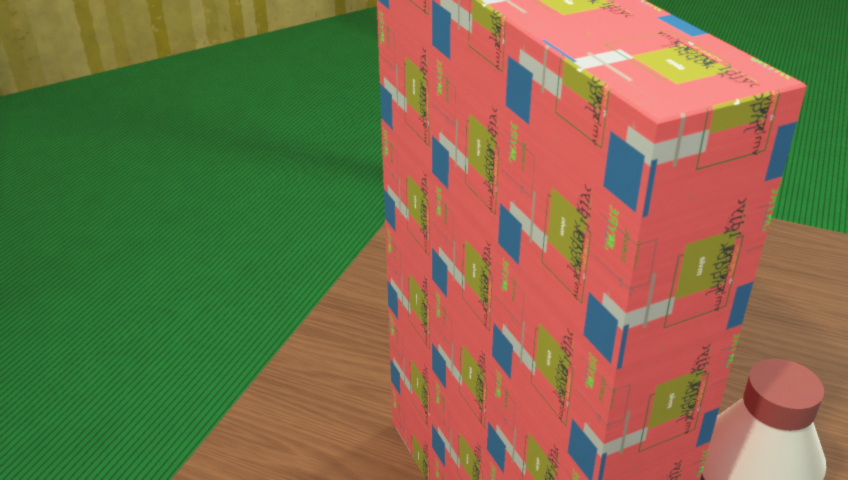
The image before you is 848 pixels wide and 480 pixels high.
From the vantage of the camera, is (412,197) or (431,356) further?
(431,356)

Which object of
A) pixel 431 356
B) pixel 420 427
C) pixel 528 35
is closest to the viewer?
pixel 528 35

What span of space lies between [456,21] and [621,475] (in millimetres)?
174

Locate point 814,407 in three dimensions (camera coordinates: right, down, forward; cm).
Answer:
(16.1, 6.9, 36.1)

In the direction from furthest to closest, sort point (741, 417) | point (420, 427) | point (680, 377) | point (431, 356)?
point (420, 427), point (431, 356), point (741, 417), point (680, 377)

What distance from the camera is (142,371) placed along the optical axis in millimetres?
1788

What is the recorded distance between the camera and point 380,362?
582mm

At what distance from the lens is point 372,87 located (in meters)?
2.869

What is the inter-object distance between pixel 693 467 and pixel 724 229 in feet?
0.376

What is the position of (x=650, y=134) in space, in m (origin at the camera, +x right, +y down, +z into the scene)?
(0.059, -0.028, 0.229)

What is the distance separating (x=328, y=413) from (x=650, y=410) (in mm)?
287

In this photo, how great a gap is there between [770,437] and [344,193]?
201.2cm

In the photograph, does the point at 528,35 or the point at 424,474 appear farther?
the point at 424,474

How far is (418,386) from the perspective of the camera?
470 mm

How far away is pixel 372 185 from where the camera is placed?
237.2cm

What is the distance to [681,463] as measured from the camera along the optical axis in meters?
0.327

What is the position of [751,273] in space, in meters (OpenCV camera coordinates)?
(0.105, 0.011, 0.280)

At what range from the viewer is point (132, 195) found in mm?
2337

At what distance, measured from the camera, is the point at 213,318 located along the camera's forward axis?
1.923 metres

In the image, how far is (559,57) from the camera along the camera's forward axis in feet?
0.854

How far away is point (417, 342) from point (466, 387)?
5.6cm

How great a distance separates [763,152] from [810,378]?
163 mm

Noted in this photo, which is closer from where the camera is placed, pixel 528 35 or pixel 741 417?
pixel 528 35
